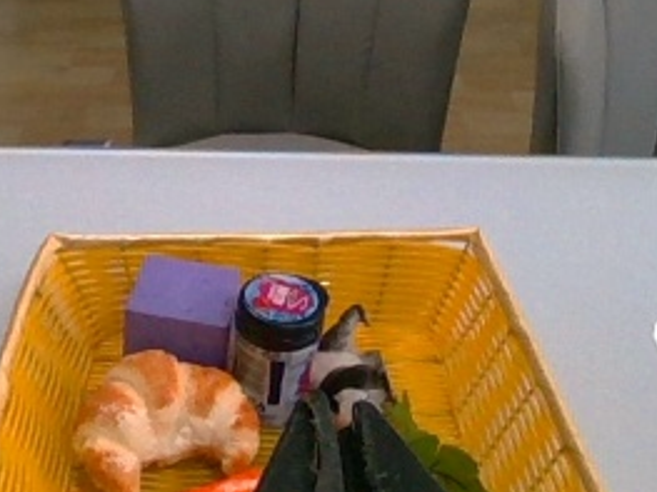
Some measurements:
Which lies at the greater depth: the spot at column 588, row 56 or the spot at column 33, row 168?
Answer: the spot at column 588, row 56
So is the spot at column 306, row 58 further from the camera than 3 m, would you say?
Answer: no
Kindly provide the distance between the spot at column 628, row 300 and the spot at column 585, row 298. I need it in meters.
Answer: 0.029 m
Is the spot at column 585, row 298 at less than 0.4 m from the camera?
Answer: no
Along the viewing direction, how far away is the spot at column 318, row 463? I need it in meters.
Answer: 0.087 m
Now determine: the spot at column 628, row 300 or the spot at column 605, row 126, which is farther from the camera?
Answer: the spot at column 605, row 126
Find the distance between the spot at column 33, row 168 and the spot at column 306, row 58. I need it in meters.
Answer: 0.577 m
